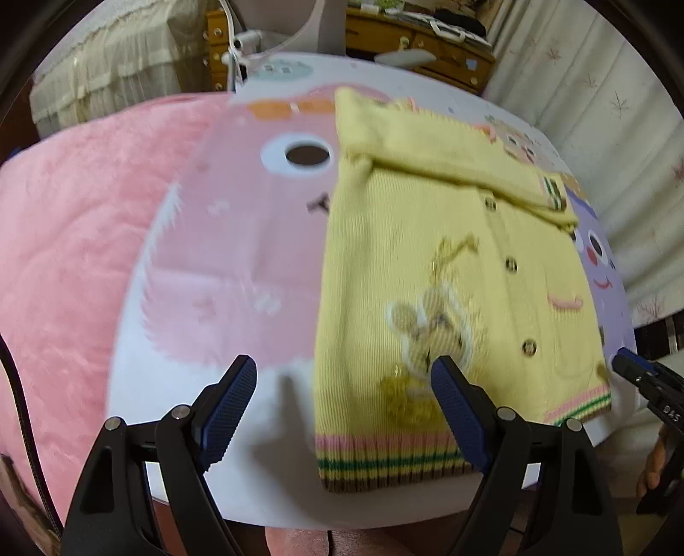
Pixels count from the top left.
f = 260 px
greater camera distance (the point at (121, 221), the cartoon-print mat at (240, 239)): the point at (121, 221)
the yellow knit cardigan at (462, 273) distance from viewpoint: 18.6 cm
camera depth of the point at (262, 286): 16.7 cm
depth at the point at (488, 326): 17.2 cm
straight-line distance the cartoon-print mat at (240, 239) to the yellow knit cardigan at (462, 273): 16.8 cm
